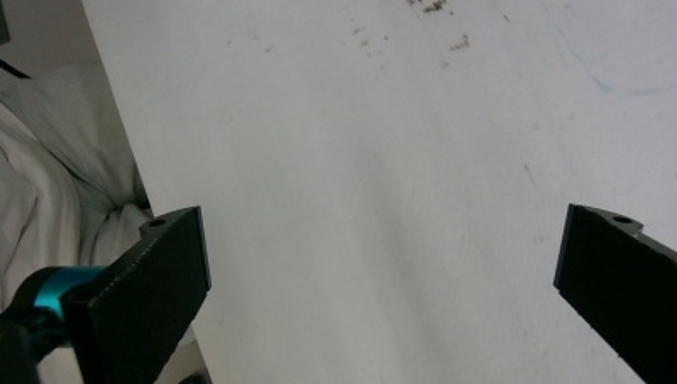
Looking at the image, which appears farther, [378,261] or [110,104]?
[110,104]

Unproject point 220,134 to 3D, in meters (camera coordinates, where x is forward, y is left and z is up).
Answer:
(0.263, 0.084, 0.041)

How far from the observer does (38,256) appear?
349 millimetres

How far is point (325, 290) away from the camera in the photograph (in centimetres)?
23.8

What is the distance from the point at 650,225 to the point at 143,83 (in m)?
0.355

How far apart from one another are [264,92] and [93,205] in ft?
0.973

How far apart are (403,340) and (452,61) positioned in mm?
185

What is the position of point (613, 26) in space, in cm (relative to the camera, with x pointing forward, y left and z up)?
(23.6, -17.8, 10.8)

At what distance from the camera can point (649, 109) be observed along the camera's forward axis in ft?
0.743

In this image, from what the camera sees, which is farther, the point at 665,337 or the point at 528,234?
the point at 528,234

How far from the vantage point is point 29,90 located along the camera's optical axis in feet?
1.365

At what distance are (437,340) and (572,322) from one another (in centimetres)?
8.0

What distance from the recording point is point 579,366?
0.692 ft

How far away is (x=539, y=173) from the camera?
0.230m

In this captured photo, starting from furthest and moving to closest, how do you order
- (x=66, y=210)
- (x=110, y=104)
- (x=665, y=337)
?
(x=110, y=104) → (x=66, y=210) → (x=665, y=337)

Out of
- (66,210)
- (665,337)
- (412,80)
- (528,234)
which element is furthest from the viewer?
(66,210)

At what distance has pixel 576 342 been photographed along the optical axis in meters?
0.213

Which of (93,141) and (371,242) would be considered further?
(93,141)

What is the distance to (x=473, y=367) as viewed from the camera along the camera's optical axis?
0.717 ft

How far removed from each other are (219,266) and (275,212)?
0.053m

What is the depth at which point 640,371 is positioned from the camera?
71 millimetres

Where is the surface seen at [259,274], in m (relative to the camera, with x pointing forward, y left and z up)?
(0.245, 0.052, -0.055)

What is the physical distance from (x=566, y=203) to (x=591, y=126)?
5.3 cm
